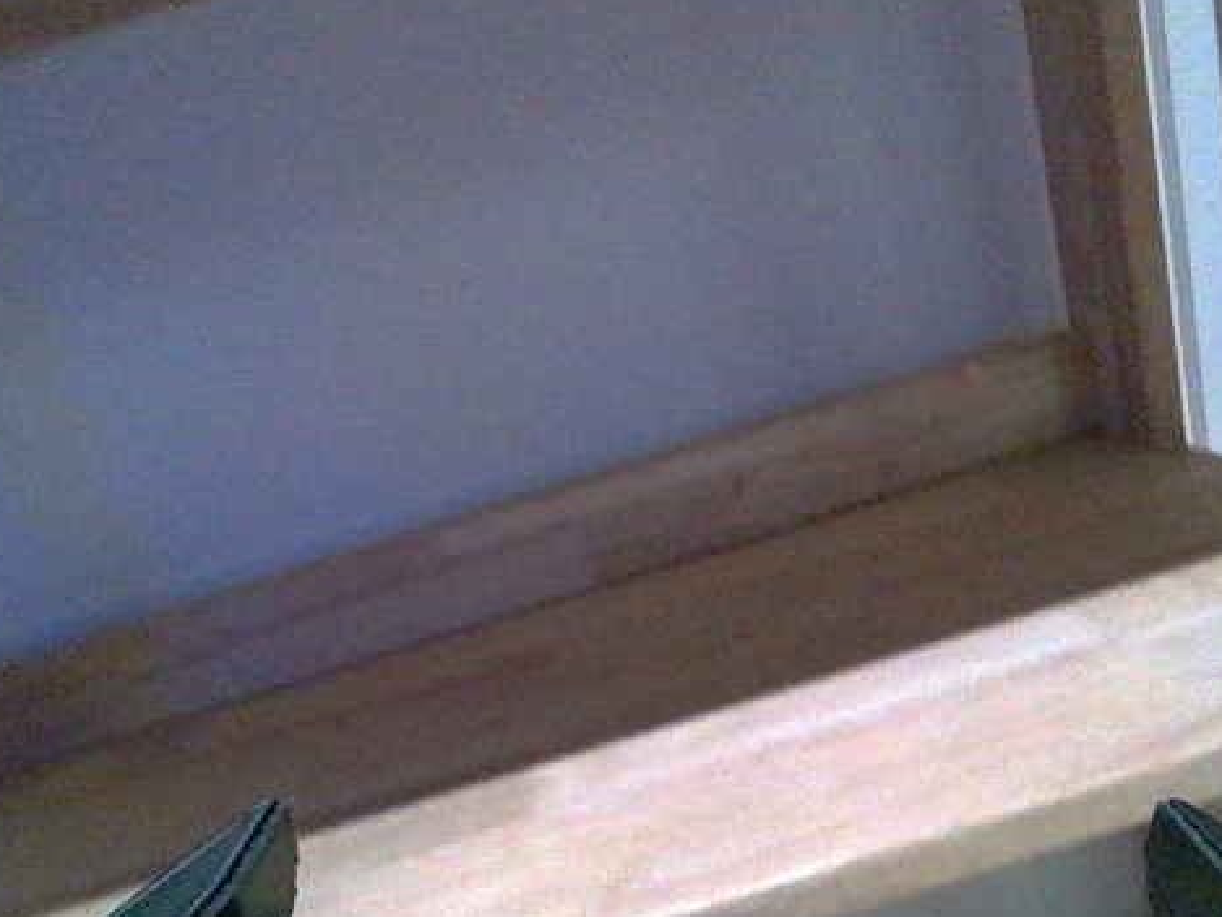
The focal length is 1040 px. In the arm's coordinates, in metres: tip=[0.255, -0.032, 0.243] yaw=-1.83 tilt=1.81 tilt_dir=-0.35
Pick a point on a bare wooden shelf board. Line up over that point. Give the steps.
Bare wooden shelf board: pixel (785, 756)
Spot straight below the gripper: below the image
Gap right in the image ≈ 0.015 m
Gap up in the image ≈ 0.236 m
Image right, in the arm's axes = (cos(yaw), sin(yaw)) = (cos(-1.83), sin(-1.83)) = (-0.256, -0.967)
Image up, in the arm's axes = (-sin(yaw), cos(yaw)) = (0.967, -0.256)
Move = gap right × image right + gap up × image up = 0.015 × (-0.256, -0.967) + 0.236 × (0.967, -0.256) = (0.224, -0.075) m
New position = tip + move = (0.255, -0.032) + (0.224, -0.075) = (0.479, -0.107) m
Distance to move = √(0.224² + (-0.075)²) = 0.236 m
Lined up before the move (within 0.02 m)? 0.236 ≥ 0.02, so no
